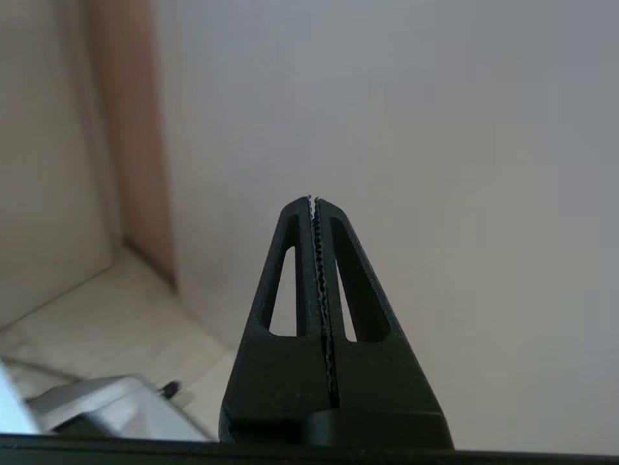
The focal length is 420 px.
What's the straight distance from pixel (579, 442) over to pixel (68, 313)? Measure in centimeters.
109.2
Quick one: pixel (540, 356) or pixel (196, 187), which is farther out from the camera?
pixel (196, 187)
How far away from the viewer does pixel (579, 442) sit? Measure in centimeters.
53.3
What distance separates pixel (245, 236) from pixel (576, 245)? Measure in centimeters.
49.3
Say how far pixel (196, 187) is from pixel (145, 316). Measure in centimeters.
48.8
